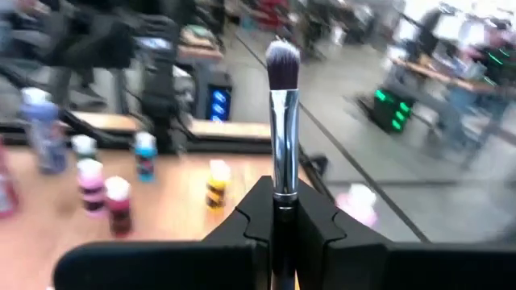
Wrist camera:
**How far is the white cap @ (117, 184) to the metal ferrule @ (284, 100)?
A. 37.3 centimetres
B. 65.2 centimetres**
A

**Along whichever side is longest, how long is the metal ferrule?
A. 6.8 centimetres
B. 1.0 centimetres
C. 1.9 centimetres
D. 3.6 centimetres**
D

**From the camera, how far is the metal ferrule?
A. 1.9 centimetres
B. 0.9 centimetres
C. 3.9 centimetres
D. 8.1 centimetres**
D

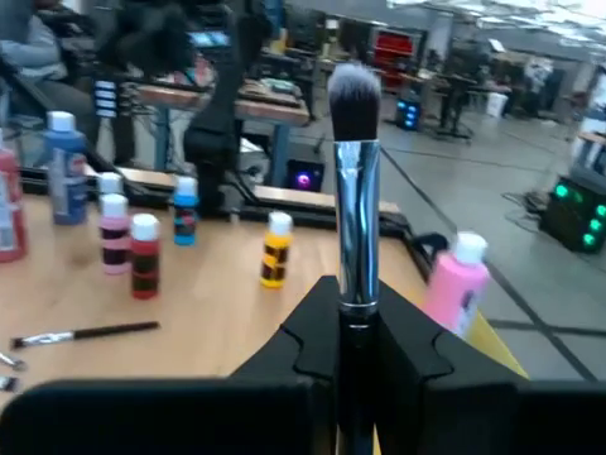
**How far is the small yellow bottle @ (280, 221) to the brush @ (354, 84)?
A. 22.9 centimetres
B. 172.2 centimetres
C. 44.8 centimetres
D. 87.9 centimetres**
C

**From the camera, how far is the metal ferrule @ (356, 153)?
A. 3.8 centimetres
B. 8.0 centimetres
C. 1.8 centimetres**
B

